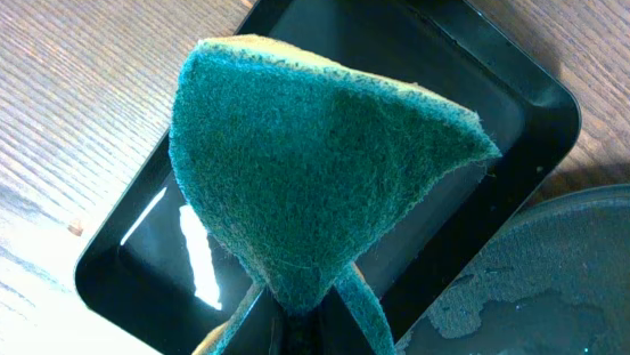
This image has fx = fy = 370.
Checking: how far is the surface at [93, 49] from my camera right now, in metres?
Around 0.227 m

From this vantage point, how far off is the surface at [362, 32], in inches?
Around 9.2 in

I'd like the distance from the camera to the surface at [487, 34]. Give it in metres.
Around 0.211 m

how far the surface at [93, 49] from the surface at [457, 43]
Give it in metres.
Around 0.232 m

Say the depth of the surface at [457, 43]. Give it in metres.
Around 0.236 m

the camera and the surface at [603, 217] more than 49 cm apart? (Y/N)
N

